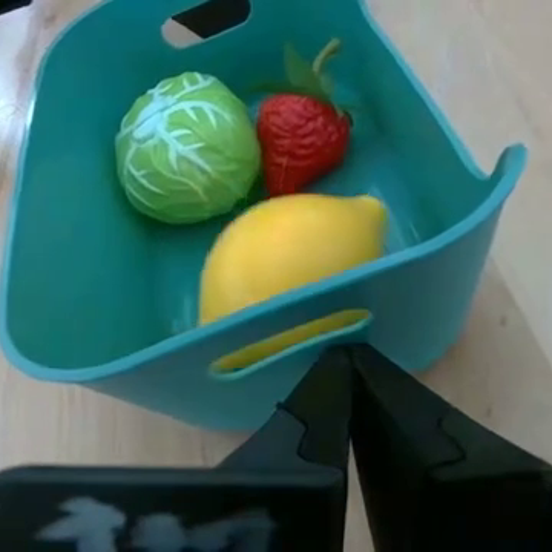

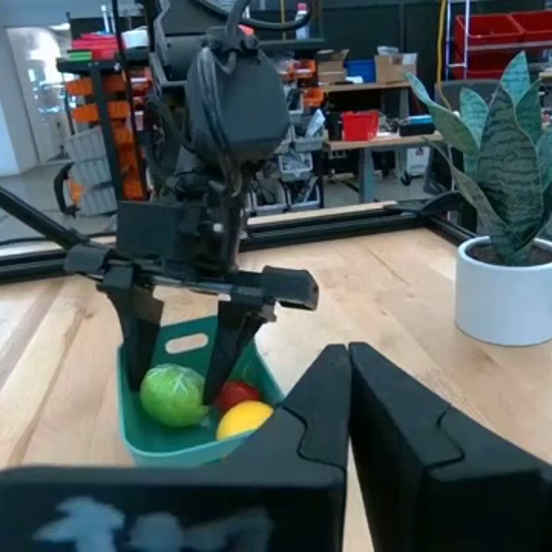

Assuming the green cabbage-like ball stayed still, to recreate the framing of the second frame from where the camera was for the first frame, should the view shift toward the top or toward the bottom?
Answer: Toward the top
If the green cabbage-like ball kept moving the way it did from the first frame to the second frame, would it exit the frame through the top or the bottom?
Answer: The bottom
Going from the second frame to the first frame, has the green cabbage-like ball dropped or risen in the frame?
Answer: Risen
